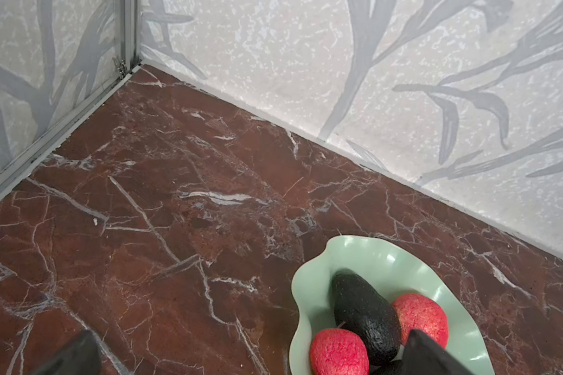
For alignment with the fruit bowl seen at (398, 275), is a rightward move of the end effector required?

yes

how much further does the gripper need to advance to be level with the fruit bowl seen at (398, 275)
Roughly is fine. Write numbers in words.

twenty-three centimetres

